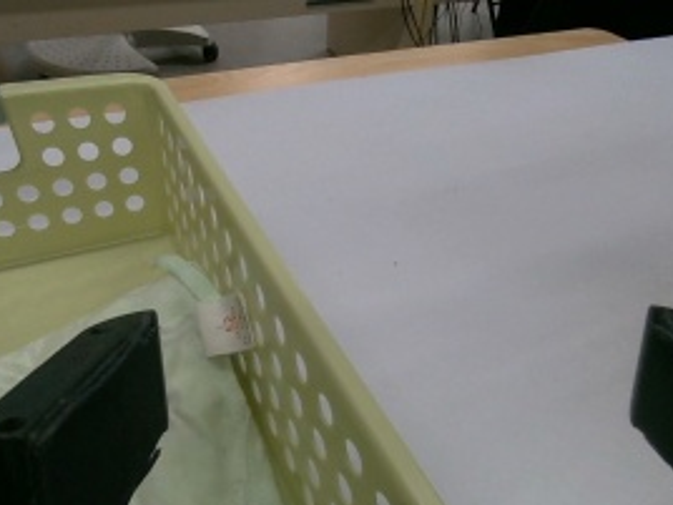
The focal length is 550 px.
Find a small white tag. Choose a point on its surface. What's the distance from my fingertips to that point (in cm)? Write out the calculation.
Where the fingertips would meet: pixel (386, 337), depth ≈ 11.4 cm
Small white tag: pixel (227, 330), depth ≈ 19.3 cm
Ahead = object depth - fingertip depth = 19.3 - 11.4 = 7.9 cm
Right of the fingertips ≈ -4.9 cm
Down from the fingertips ≈ 0.3 cm
Total distance = √(ahead² + right² + down²) = √(7.9² + (-4.9)² + 0.3²) = 9.3 cm
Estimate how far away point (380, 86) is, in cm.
44.9
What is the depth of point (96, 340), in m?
0.080
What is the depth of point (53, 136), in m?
0.239
